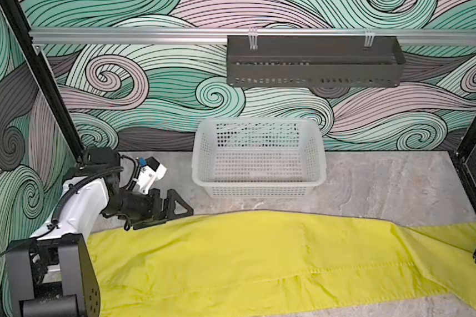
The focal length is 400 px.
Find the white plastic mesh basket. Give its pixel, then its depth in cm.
(236, 159), 121.4 cm
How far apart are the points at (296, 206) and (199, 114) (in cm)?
38.8
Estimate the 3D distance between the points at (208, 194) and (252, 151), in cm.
21.9
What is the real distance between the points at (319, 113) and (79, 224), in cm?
79.7
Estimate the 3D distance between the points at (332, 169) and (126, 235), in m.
0.608
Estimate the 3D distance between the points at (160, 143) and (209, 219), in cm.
33.7
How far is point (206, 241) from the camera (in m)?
1.009
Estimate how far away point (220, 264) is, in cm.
98.3
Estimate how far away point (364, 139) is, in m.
1.243
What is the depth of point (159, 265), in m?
0.977
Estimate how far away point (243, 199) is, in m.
1.116
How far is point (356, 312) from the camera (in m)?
0.915
